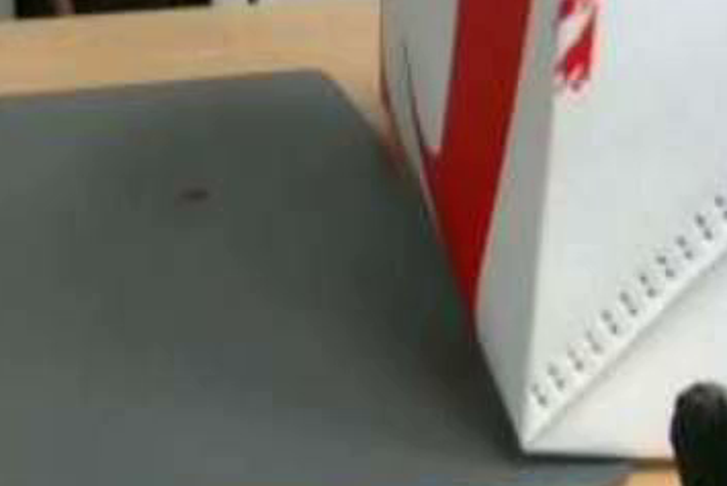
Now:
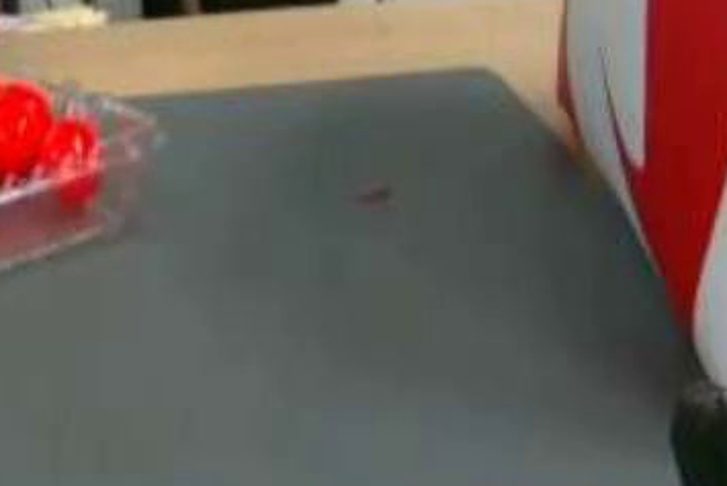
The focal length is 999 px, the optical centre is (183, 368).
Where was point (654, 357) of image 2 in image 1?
[442, 347]
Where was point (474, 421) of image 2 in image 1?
[259, 415]
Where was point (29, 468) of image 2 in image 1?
out of view
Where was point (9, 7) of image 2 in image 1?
out of view
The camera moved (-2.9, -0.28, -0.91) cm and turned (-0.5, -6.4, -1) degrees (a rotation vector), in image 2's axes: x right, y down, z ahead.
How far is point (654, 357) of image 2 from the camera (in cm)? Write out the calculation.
In image 1: (442, 347)
Lens distortion: small
Without the rotation = (442, 347) rotated by (0.5, 6.4, 1) degrees = (566, 343)
Disparity in x = 566 - 654 = -88 px
Pixels from centre = 566 - 183 = 383 px
Depth = (focal length * move right - pixels from centre * move ahead) / disparity = (999 * (-2.9) - 383 * (-0.91)) / (-88) = (-2897.1 - (-348.53)) / (-88) = -2548.57 / (-88) = 29.0 cm
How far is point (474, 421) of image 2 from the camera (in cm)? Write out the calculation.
In image 1: (259, 415)
Lens distortion: small, but non-square pixels can throw off triangulation
Estimated depth: about 26.9 cm
